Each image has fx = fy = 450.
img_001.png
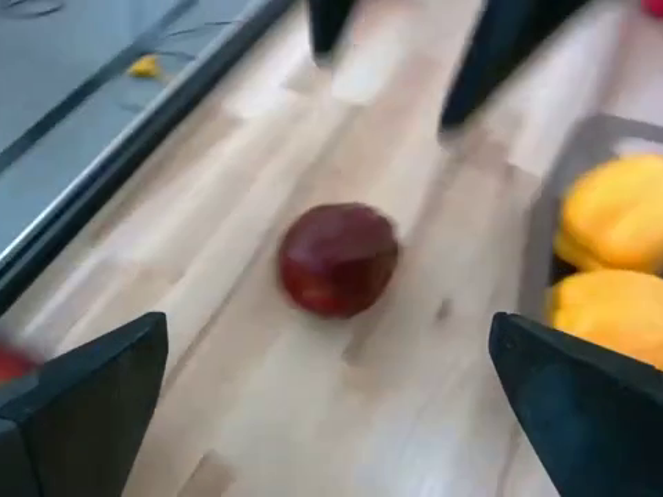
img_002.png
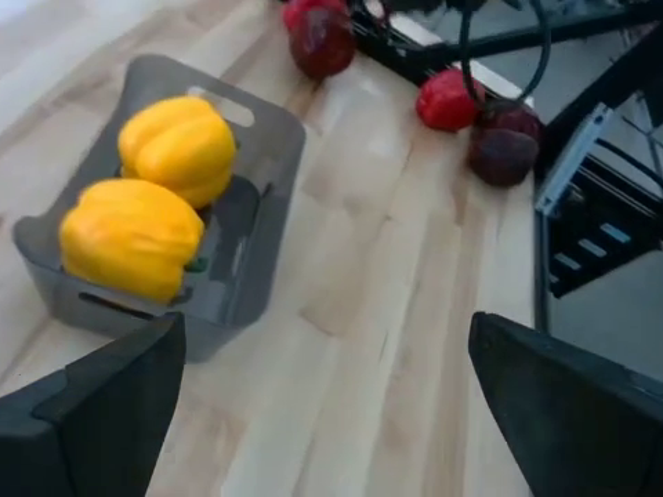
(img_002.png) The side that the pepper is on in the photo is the left.
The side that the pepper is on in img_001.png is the right.
